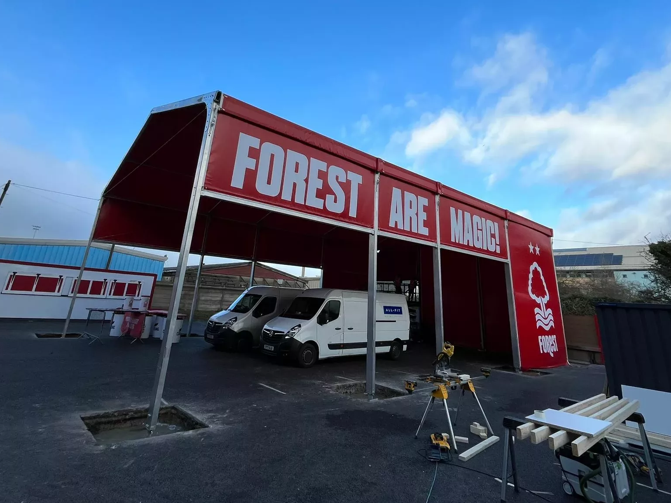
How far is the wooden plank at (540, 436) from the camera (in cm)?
227.9
